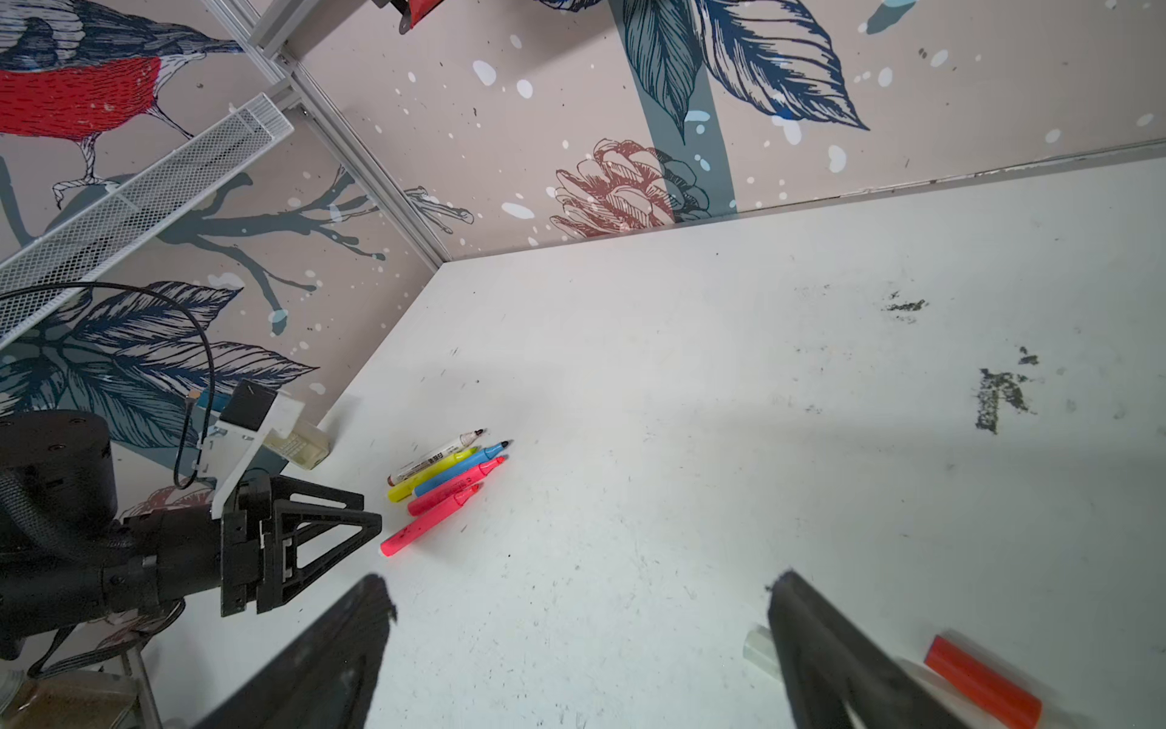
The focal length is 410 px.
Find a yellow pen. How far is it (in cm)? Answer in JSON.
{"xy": [402, 489], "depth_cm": 46.6}
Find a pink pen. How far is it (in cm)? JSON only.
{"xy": [455, 502], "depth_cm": 42.2}
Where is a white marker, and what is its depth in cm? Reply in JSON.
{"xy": [463, 441], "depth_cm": 47.4}
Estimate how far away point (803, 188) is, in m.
0.482
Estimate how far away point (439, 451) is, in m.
0.490
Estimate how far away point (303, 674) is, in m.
0.066
